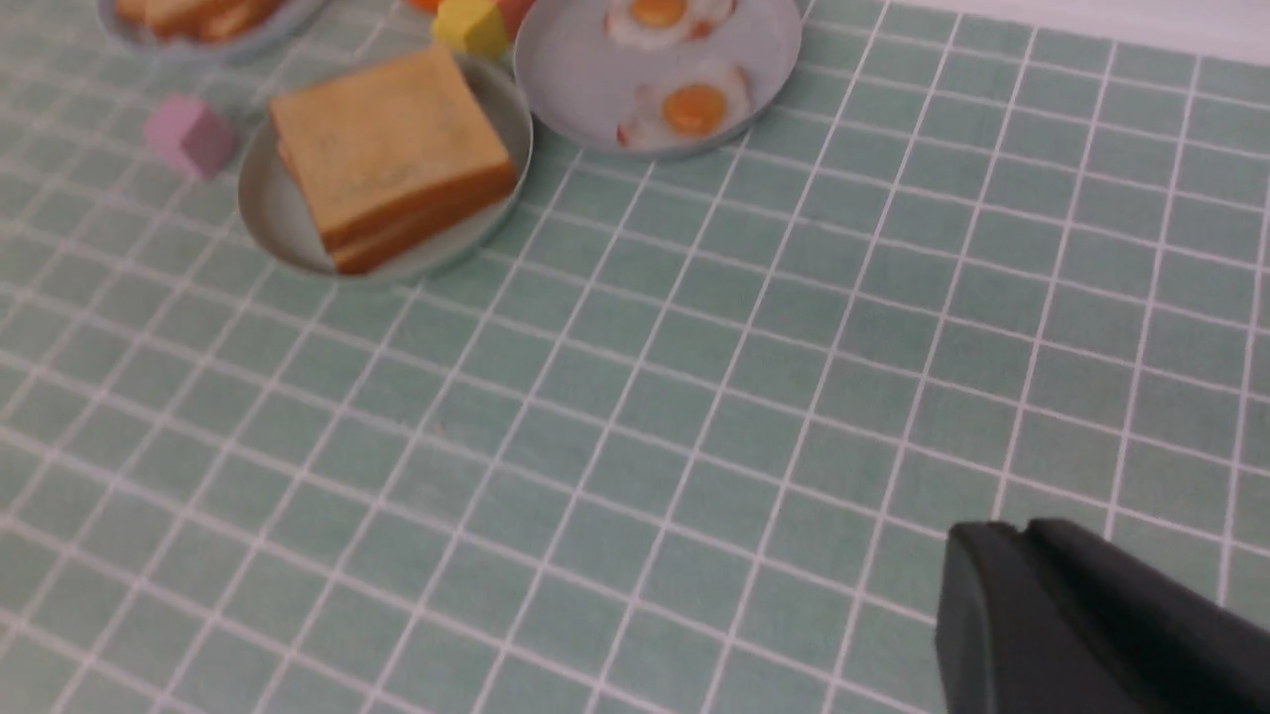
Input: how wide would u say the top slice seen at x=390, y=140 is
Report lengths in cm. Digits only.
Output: 11.7
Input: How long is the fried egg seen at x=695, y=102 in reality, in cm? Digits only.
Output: 9.3
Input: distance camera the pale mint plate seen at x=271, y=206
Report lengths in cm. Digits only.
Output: 58.3
